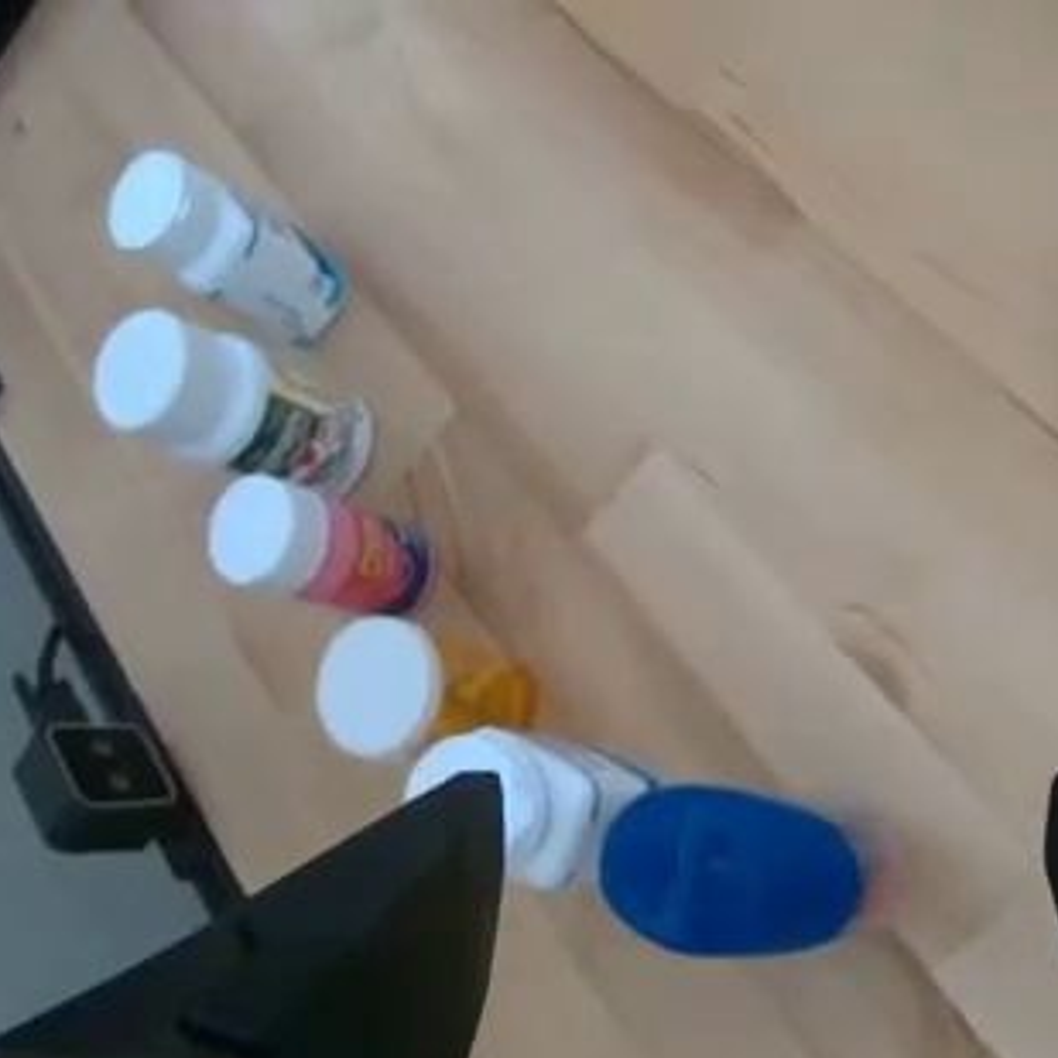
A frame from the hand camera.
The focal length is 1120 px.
> A tray lid slides in from the camera's right side. Which is hidden first: the blue bottle near (734, 874) or the white bottle near (224, 244)?
the blue bottle
> If a robot misplaced the blue bottle near (734, 874) onto the white bottle near (224, 244)'s location, which direction in the image fixes it, right or left?
right
